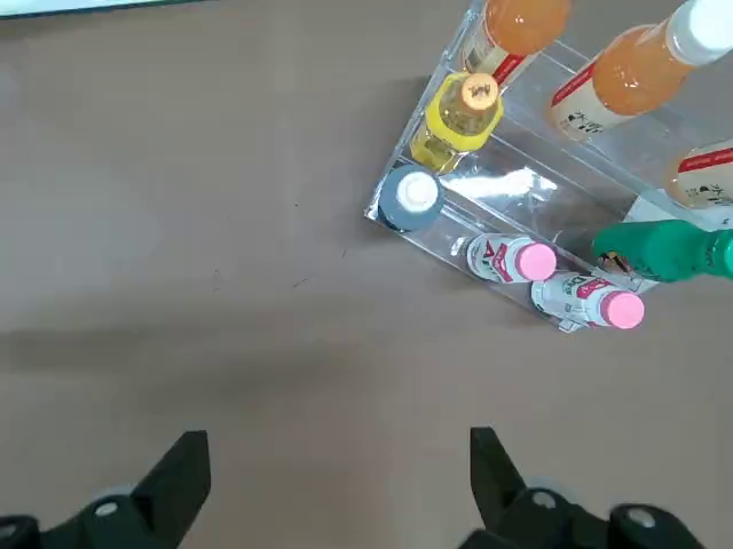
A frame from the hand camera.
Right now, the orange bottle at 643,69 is 32 centimeters from the gripper tips.
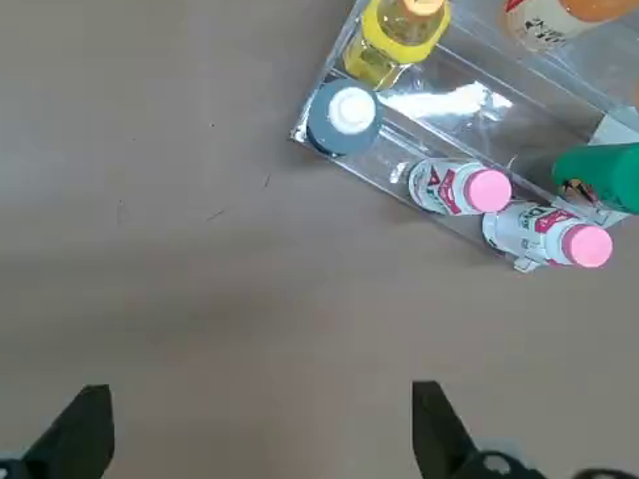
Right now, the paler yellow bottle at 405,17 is 28 centimeters from the gripper tips.
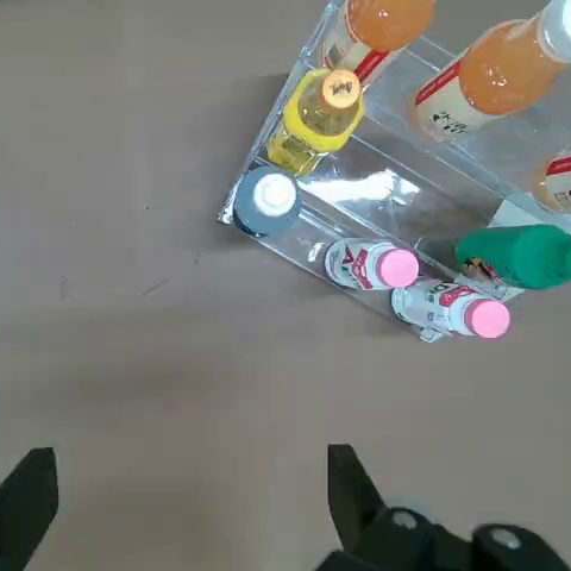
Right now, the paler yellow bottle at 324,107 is 28 centimeters from the gripper tips.
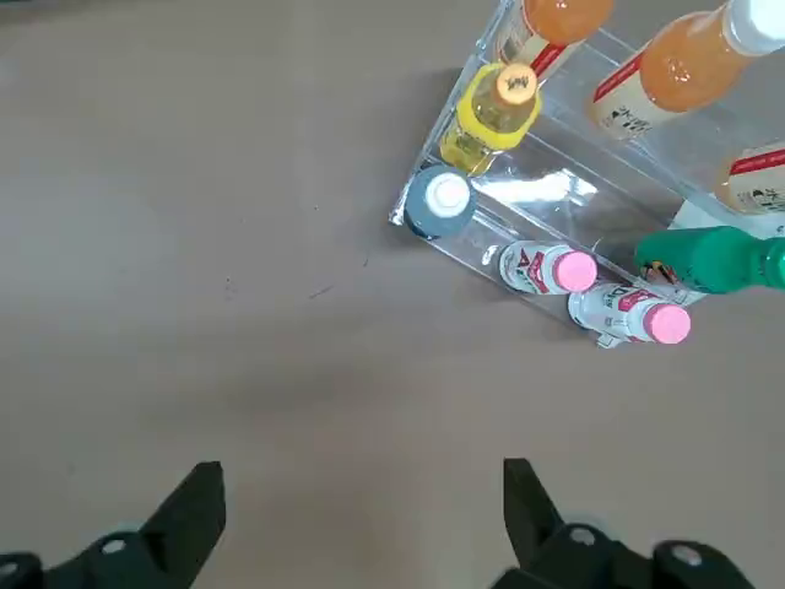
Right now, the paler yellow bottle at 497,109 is 29 centimeters from the gripper tips.
